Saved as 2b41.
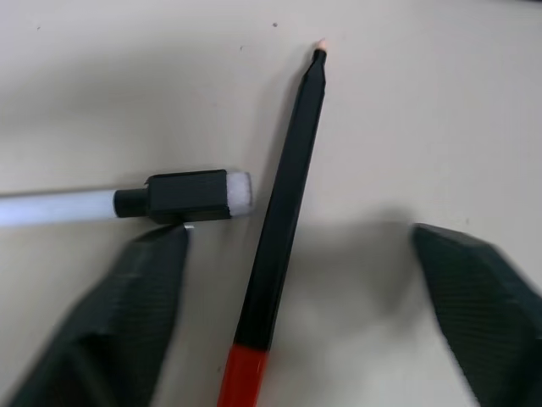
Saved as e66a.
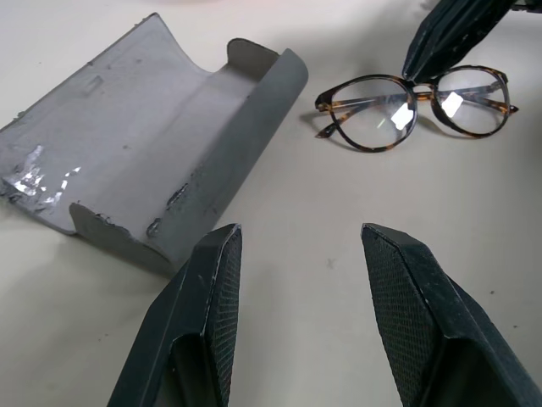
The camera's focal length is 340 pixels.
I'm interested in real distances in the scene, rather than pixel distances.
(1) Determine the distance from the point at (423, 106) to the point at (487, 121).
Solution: 3.9 cm.
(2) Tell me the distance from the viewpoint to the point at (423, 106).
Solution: 21.9 cm.
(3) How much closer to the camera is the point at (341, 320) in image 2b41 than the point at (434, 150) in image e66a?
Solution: 10.0 cm.
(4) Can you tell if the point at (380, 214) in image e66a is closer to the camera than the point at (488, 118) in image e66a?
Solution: Yes.
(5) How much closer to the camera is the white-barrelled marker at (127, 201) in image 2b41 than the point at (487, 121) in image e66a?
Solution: 10.8 cm.
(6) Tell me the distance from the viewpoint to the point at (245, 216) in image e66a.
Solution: 17.5 cm.
